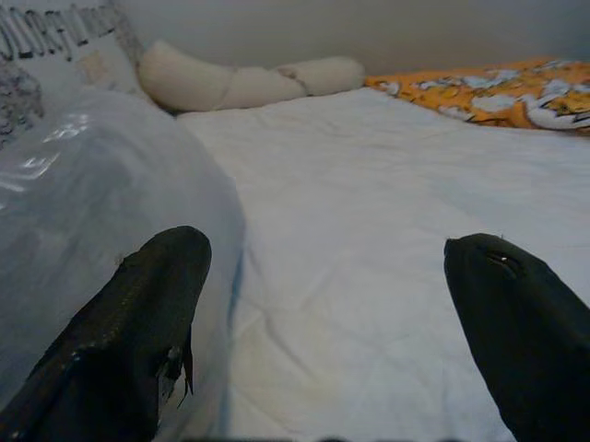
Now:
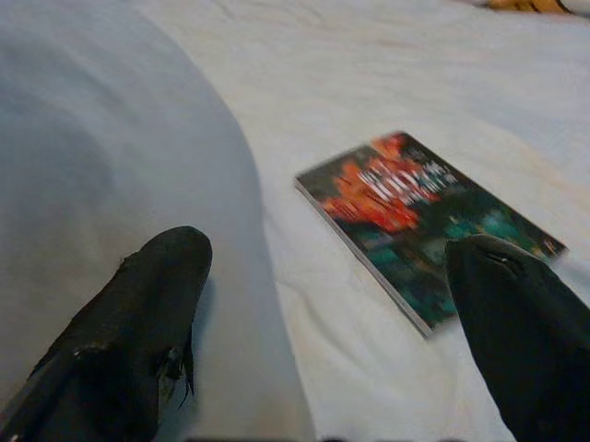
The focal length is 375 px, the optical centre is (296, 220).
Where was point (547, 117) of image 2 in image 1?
[502, 202]
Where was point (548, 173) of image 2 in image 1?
hidden
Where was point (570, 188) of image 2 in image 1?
hidden
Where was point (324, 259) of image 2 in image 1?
[288, 290]
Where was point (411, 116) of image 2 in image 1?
[387, 198]
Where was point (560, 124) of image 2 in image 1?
[512, 207]
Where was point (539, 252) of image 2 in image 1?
hidden
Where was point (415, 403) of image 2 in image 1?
[333, 390]
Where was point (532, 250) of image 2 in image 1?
hidden
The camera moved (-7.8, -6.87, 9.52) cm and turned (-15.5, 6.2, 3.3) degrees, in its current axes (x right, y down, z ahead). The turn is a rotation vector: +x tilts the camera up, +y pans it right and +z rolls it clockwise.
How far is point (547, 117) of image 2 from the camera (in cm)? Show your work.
Same point in image 1: (502, 202)
Lens distortion: small
With the camera's turn undone = (502, 202) rotated by (15.5, -6.2, -3.3) degrees = (457, 89)
Shift in x = 457 − 547 = -90 px
Pixels from centre = 457 − 296 = 161 px
Depth = (focal length × move right − pixels from centre × move ahead) ÷ shift = (375 × (-7.8) − 161 × 9.52) ÷ (-90) = (-2925 − 1532.72) ÷ (-90) = -4457.72 ÷ (-90) = 49.5 cm
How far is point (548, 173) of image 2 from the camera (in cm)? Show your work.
Same point in image 1: hidden, so can't triangulate
Depth by eye ≈ 41.1 cm
